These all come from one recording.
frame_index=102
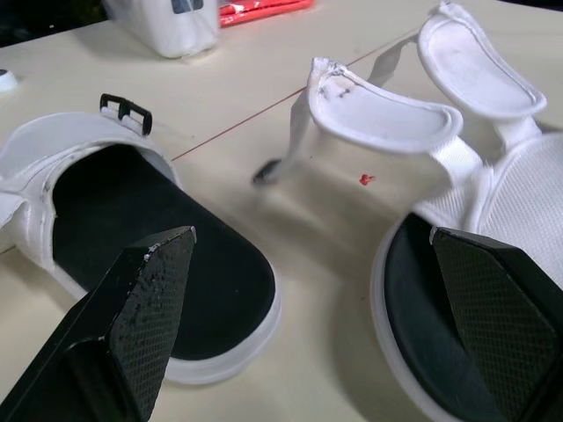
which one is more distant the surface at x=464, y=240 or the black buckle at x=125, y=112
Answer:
the black buckle at x=125, y=112
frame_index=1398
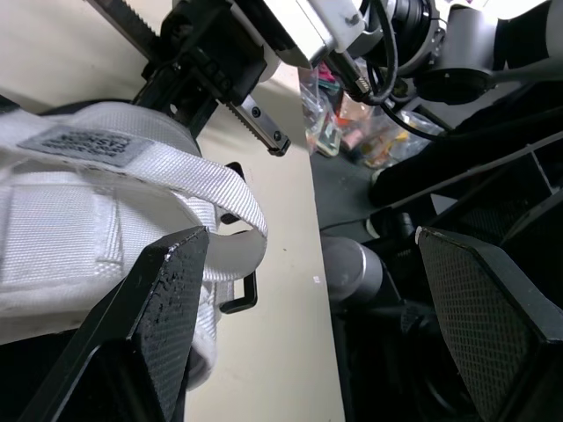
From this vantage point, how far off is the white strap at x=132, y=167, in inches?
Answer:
4.2 inches
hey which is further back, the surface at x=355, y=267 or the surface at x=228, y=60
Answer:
the surface at x=355, y=267
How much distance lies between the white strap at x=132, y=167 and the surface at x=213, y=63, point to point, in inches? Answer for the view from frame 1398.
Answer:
3.0 inches
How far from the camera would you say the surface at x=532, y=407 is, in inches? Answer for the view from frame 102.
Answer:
2.4 inches
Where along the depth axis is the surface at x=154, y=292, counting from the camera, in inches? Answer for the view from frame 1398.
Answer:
2.6 inches
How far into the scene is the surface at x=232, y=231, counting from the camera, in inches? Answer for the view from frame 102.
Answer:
7.8 inches
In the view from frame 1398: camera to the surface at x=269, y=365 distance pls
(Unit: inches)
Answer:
7.6 inches
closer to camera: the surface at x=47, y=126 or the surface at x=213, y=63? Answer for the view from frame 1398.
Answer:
the surface at x=47, y=126
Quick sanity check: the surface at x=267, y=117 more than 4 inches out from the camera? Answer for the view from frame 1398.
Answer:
yes
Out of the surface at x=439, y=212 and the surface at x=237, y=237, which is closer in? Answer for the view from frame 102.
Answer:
the surface at x=439, y=212
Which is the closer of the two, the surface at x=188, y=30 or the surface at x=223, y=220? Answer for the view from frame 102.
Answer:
the surface at x=223, y=220
